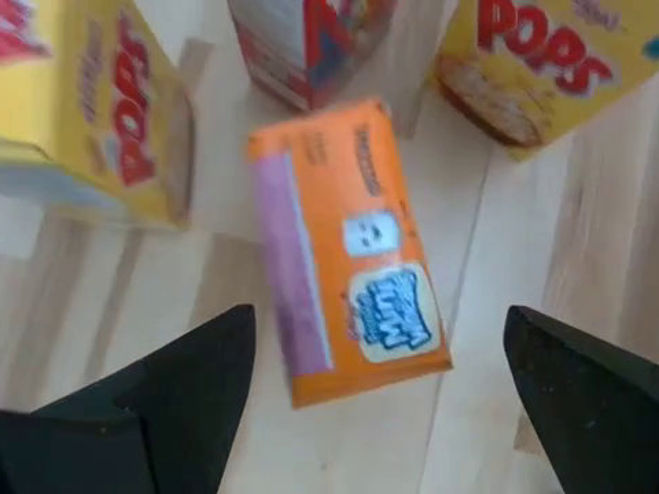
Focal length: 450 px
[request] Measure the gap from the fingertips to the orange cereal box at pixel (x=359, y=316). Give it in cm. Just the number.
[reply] 0.8
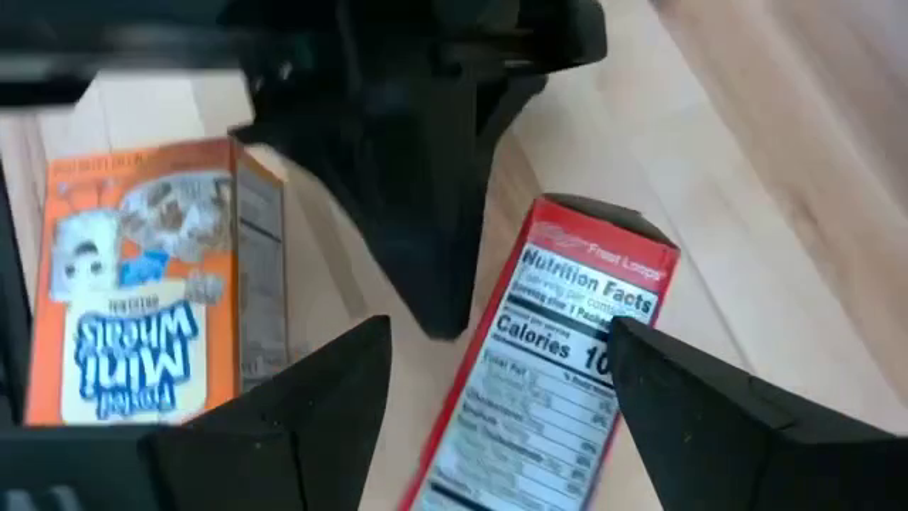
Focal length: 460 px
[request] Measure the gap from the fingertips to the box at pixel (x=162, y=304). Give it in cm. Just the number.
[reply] 12.2
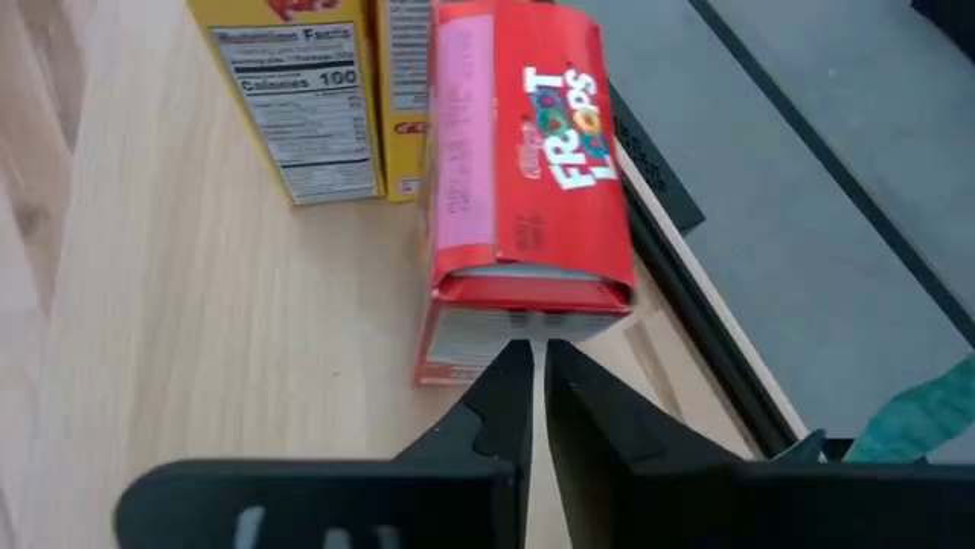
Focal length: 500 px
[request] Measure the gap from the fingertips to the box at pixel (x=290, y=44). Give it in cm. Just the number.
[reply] 10.6
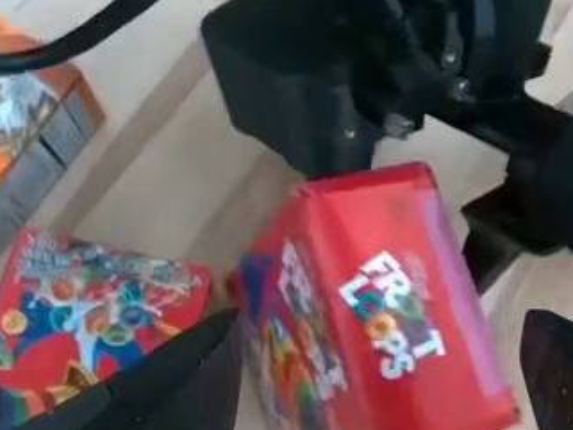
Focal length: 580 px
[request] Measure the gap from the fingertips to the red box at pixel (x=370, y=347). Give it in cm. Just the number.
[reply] 1.1
